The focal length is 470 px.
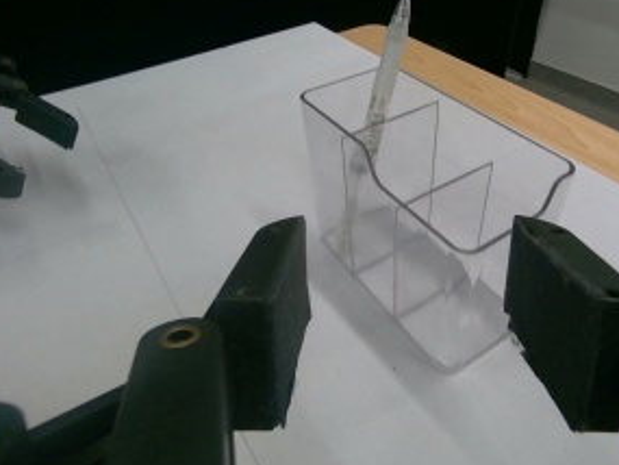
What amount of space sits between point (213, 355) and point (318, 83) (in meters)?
0.446

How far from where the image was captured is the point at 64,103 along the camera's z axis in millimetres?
491

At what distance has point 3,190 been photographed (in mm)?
297

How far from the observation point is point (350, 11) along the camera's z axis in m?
1.224

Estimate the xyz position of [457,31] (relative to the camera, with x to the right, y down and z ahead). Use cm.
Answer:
(43.5, -59.2, 133.7)

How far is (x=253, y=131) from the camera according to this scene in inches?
16.66

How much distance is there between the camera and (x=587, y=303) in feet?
0.226

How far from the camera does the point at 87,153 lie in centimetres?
42.0

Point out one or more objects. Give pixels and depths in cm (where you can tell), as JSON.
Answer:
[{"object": "organizer", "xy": [450, 237]}, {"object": "pen", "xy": [381, 74], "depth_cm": 25.1}]

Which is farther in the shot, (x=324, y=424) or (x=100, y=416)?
(x=324, y=424)

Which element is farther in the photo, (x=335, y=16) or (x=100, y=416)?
(x=335, y=16)

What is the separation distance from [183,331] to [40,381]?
0.229 m

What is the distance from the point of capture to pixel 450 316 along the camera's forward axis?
19.7cm

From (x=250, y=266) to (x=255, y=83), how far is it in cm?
43.7

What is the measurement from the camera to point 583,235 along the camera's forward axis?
0.922 ft

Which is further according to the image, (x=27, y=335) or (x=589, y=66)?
(x=589, y=66)

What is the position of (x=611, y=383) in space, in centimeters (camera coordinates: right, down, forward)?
(4.8, 2.4, 6.9)

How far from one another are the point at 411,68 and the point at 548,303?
1.626 ft
